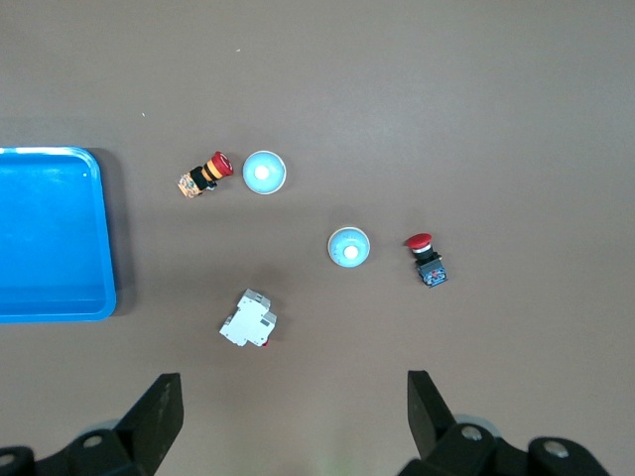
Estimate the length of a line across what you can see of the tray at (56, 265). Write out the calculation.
Physical span ≈ 26.1 cm
Edges: (58, 147), (58, 320)
Apparent span = 320 − 147 = 173 px
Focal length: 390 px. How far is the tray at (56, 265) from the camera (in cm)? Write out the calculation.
Distance = focal length × physical span ÷ apparent span = 390 × 26.1 ÷ 173 = 58.8 cm
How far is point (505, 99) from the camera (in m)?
0.565
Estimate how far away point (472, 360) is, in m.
0.648
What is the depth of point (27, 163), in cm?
56.3
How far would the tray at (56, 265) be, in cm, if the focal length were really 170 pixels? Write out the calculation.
Distance = focal length × physical span ÷ apparent span = 170 × 26.1 ÷ 173 = 25.6 cm
